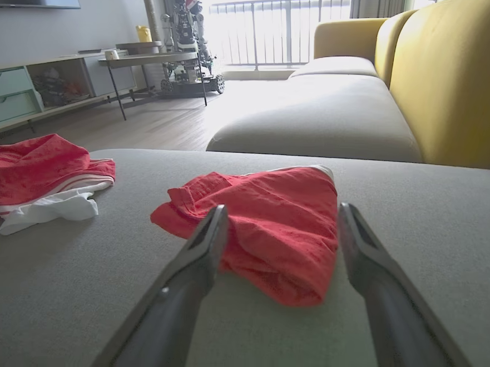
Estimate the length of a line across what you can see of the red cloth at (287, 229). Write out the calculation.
Physical span ≈ 16.3 cm
Edge pixels: (200, 176), (335, 258)
Apparent span = √((335 - 200)² + (258 - 176)²) = 158 px
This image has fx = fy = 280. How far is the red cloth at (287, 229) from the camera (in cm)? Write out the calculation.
Depth = focal length · physical span / apparent span = 280 · 16.3 / 158 = 28.9 cm
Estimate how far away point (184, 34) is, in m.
2.79
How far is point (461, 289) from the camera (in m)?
0.23
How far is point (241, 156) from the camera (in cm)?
51.9
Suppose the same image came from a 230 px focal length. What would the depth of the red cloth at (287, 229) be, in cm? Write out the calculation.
Depth = focal length · physical span / apparent span = 230 · 16.3 / 158 = 23.7 cm
